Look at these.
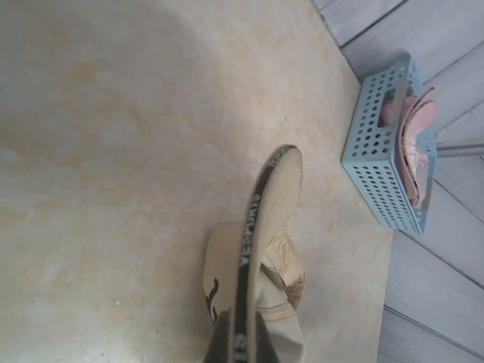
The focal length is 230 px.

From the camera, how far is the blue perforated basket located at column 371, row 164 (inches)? approx. 14.3 in
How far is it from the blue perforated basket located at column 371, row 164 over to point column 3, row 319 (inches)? approx. 16.8 in
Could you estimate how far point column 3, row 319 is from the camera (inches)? approx. 4.8 in
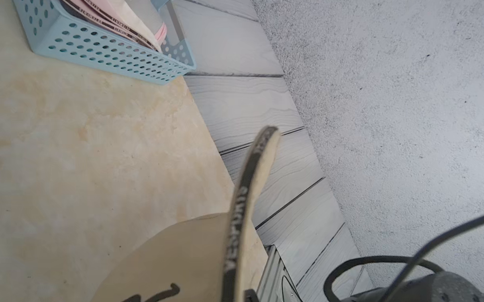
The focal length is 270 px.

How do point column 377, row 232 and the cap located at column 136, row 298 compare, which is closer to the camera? the cap located at column 136, row 298
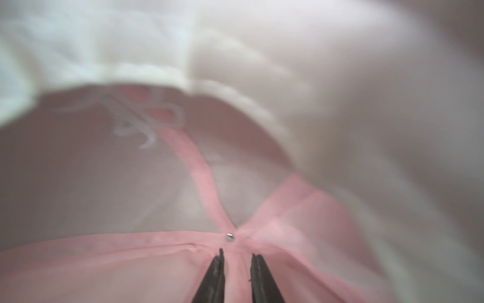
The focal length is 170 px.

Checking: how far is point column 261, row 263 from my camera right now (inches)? approx. 3.1 in
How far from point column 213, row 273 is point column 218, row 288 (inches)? approx. 0.3 in
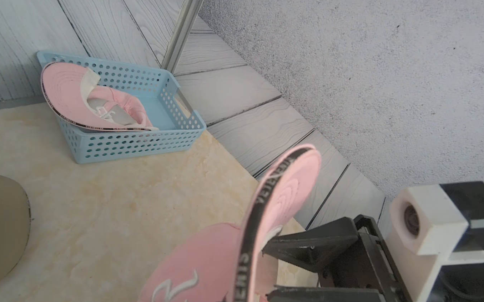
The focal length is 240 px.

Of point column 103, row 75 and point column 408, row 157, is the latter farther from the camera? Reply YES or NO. YES
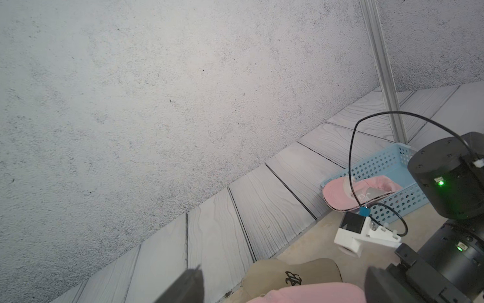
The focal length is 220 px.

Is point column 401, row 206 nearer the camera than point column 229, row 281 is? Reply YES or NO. YES
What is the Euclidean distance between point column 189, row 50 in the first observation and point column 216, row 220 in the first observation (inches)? approx. 5.9 in
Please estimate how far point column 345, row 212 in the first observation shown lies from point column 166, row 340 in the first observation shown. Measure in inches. approx. 13.9 in
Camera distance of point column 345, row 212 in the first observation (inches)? approx. 16.6 in
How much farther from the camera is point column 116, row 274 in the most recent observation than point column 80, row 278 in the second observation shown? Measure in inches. 15.6 in
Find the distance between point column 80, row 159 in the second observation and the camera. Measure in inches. approx. 12.7 in
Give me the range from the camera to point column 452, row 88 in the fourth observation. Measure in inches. approx. 21.6 in
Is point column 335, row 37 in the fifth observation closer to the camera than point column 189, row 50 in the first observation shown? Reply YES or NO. NO
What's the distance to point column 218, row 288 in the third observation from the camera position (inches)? approx. 2.6 in
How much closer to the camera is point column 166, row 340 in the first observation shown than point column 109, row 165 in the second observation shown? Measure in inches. 6.6 in
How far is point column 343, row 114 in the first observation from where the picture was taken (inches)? approx. 16.0 in
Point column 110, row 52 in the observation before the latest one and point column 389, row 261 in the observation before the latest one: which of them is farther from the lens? point column 110, row 52 in the observation before the latest one
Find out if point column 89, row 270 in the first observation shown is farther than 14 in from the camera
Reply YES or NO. NO
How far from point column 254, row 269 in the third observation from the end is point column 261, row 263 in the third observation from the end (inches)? approx. 0.2 in
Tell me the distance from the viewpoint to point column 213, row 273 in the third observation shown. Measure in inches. approx. 2.9 in
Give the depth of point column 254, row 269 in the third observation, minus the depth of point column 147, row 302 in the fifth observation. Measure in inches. -17.6 in
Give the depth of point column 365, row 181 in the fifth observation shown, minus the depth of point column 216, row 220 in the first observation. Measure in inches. 12.5 in
